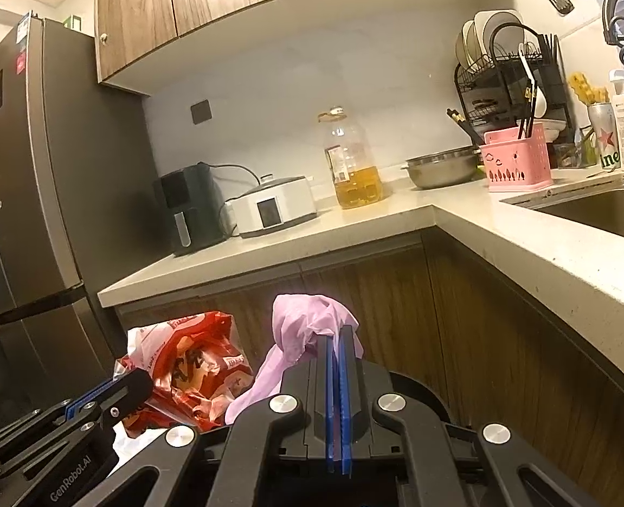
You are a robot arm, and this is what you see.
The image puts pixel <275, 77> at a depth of 1.22 meters.
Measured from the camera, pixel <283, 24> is 1.03 meters away.
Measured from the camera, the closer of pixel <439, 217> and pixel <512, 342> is pixel <512, 342>.
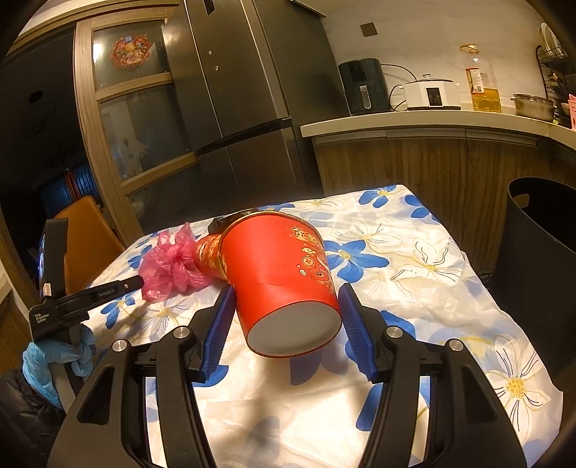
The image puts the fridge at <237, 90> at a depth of 0.77 meters.
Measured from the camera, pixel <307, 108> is 0.87 meters away.
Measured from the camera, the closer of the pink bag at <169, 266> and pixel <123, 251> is the pink bag at <169, 266>.
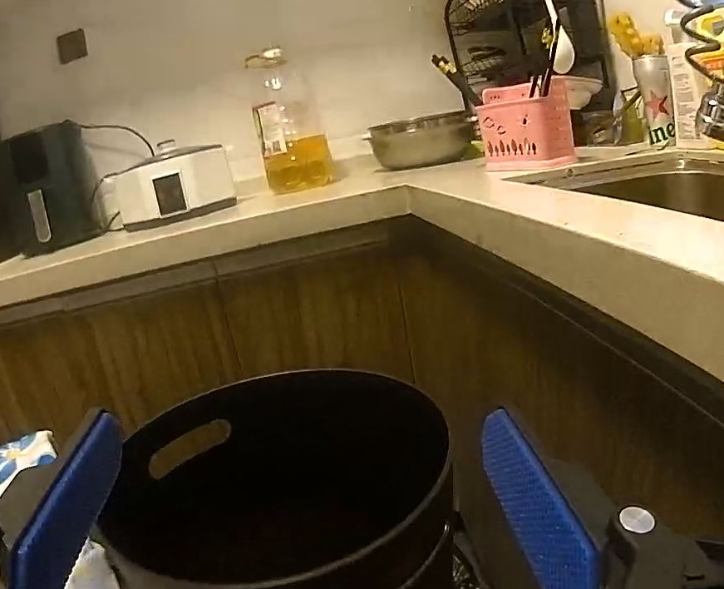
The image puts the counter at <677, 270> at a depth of 0.22 meters.
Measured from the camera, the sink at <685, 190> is 0.69 meters away.
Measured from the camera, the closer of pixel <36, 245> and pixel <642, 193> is pixel <642, 193>.
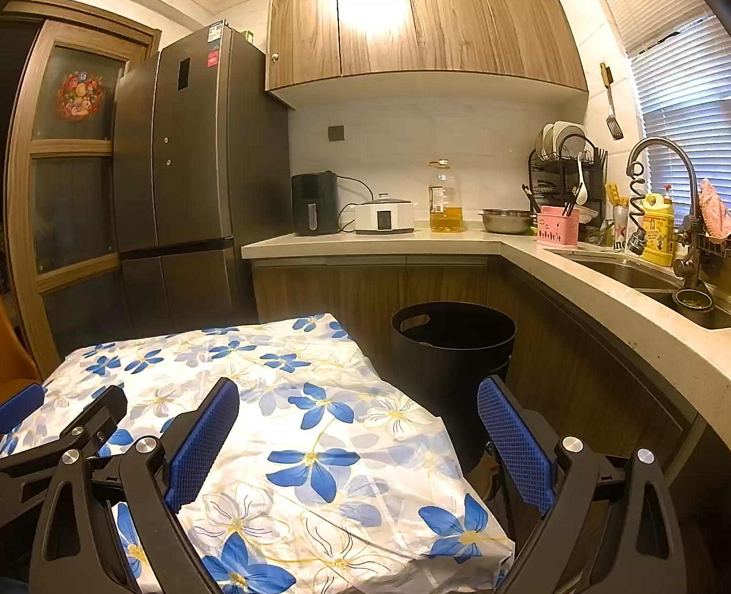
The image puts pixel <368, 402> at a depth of 0.43 meters.
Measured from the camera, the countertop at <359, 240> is 1.06 meters away.
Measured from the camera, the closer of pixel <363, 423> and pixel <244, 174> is pixel <363, 423>.
